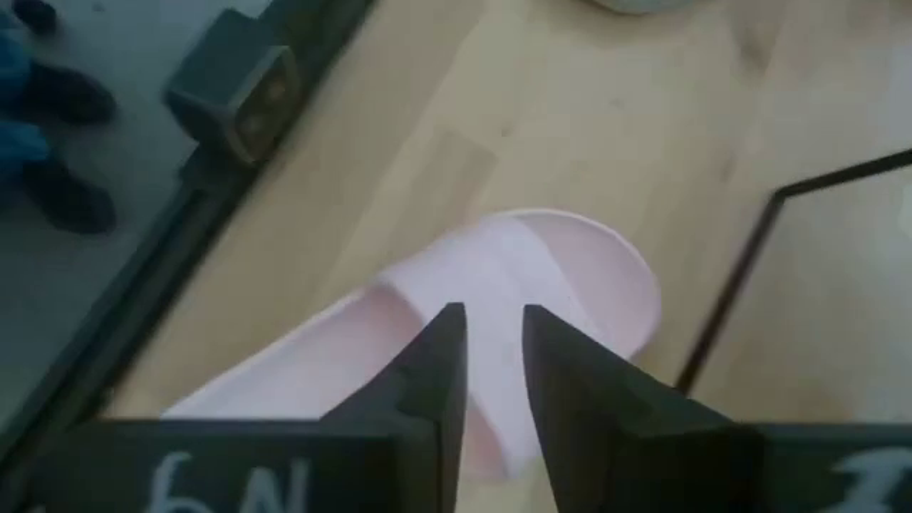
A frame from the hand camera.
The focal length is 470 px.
For the fingers to line up with the pale pink foam slide, the hand should shift 2.3 cm to the right.
The depth of the pale pink foam slide is 19.4 cm.
